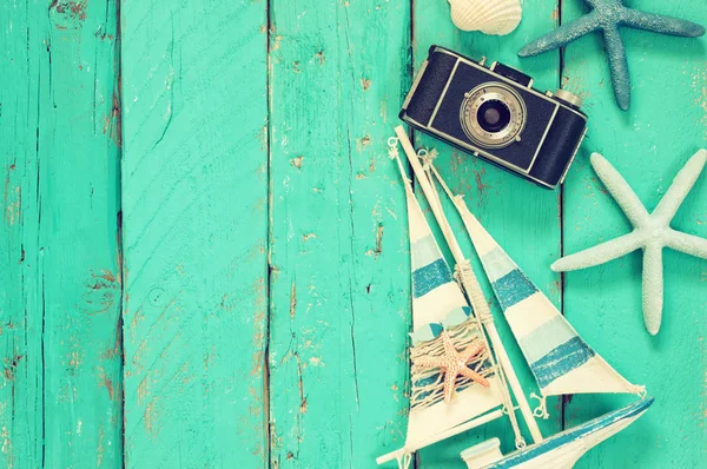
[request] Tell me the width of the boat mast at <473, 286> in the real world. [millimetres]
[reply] 9 millimetres.
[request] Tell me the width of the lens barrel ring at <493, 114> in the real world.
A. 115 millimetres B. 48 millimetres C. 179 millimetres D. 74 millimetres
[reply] B. 48 millimetres
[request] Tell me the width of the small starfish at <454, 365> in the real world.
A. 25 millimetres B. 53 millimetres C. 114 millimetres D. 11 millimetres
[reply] B. 53 millimetres
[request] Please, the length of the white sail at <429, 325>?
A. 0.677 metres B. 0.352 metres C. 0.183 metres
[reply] C. 0.183 metres
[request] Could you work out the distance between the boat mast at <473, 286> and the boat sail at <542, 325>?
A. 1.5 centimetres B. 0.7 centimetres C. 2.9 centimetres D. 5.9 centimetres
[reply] D. 5.9 centimetres
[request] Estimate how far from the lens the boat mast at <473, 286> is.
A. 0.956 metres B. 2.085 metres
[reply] A. 0.956 metres
